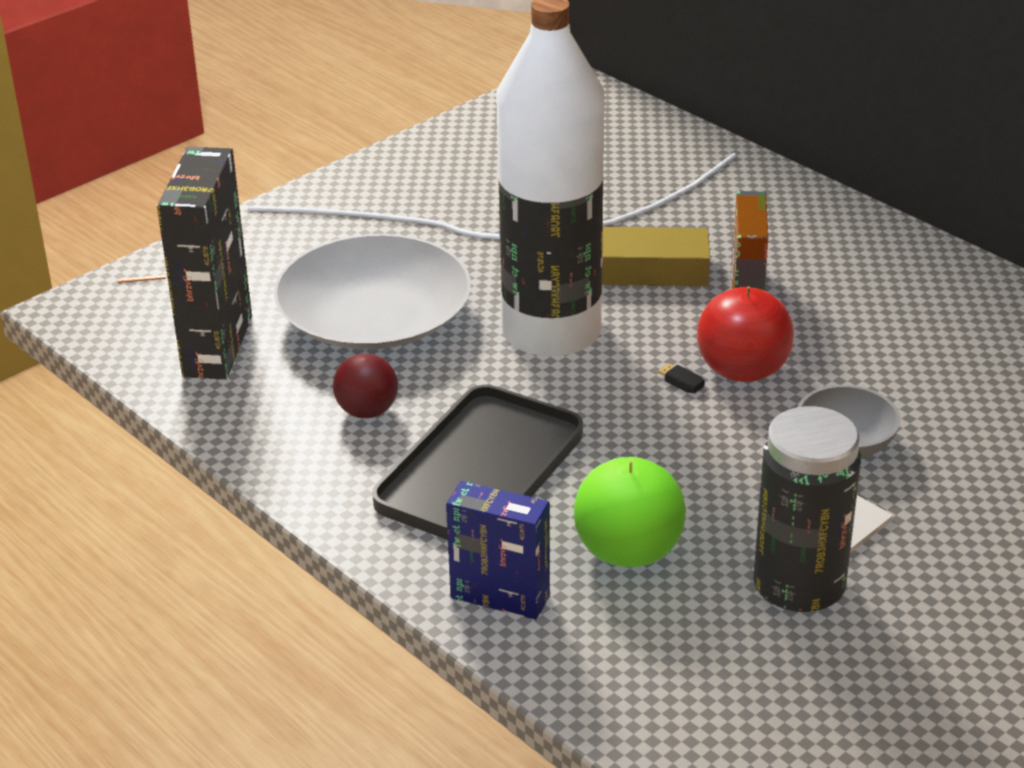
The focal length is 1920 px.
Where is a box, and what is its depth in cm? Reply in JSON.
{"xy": [499, 549], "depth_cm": 137.2}
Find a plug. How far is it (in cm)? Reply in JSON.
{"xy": [682, 378], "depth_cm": 162.0}
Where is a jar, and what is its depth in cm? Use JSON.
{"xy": [806, 508], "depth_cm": 133.7}
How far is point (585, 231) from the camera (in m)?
1.602
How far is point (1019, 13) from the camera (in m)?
1.650
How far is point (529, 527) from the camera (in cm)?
134.9
